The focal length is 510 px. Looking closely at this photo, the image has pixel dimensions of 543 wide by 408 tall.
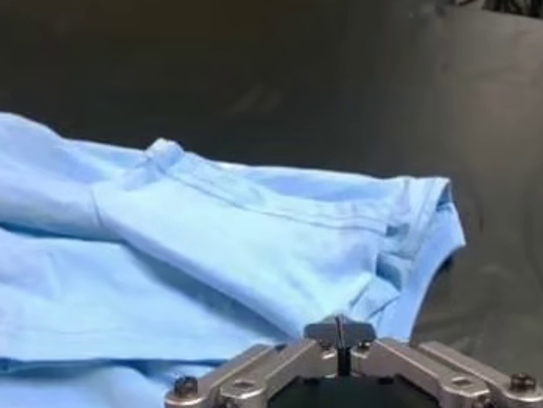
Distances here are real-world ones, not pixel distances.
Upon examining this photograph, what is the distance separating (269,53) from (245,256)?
0.840ft

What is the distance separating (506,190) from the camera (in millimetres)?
325

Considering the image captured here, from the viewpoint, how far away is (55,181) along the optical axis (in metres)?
0.31

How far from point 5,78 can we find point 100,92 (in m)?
0.09

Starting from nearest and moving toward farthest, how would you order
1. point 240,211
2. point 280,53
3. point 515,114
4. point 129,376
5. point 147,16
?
point 129,376 < point 240,211 < point 515,114 < point 280,53 < point 147,16

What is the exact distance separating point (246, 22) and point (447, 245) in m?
0.33

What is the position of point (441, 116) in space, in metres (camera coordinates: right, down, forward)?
(0.132, -0.068, 0.388)

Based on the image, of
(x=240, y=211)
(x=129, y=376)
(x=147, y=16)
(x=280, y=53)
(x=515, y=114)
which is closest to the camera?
(x=129, y=376)

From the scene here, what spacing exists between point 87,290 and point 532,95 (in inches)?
14.31

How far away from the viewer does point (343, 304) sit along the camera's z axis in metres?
0.25

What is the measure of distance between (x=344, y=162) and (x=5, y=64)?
12.13 inches

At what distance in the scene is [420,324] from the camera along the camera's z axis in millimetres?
255

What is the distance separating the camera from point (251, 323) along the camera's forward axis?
0.859ft

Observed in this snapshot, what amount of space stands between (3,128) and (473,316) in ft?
1.01

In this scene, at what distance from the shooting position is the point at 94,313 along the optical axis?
0.27 meters

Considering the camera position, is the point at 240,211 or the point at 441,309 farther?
the point at 240,211

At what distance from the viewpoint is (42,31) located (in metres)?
0.50

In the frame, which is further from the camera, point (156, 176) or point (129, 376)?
point (156, 176)

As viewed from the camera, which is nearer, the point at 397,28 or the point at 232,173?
the point at 232,173

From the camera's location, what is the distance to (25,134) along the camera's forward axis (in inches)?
13.40

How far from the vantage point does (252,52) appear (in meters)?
0.46

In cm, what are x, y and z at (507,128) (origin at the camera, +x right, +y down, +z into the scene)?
(17.9, -5.7, 37.4)

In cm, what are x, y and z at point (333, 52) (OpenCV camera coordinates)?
(5.7, -13.7, 46.1)
